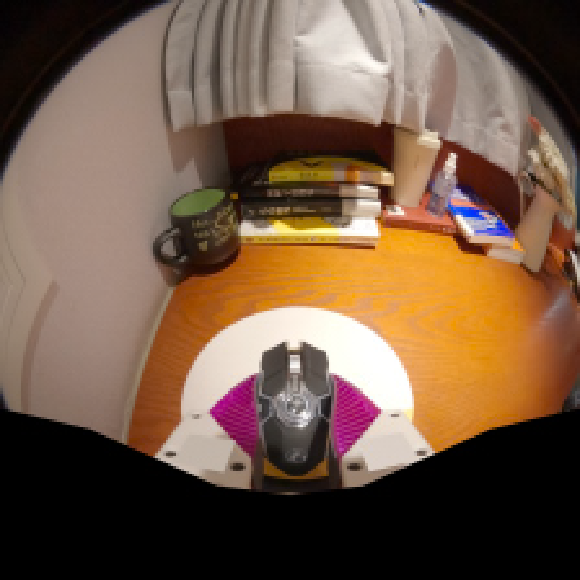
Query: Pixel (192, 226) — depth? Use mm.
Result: 248 mm
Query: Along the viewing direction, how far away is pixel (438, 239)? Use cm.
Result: 35 cm
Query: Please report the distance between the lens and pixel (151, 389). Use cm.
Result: 20 cm
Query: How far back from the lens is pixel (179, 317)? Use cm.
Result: 27 cm
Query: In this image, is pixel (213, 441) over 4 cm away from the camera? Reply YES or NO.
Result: YES
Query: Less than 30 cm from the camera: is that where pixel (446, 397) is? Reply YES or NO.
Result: YES
